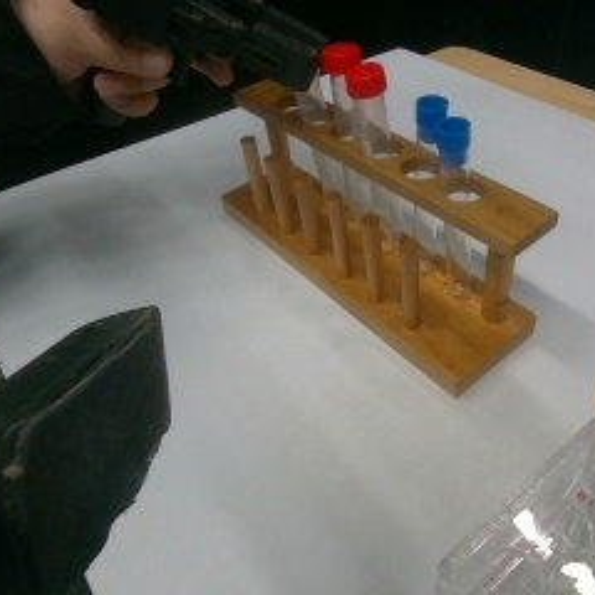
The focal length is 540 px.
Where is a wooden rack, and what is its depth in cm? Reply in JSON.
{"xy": [452, 333], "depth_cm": 29.8}
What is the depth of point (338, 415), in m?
0.28
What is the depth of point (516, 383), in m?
0.29
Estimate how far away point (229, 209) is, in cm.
40.7
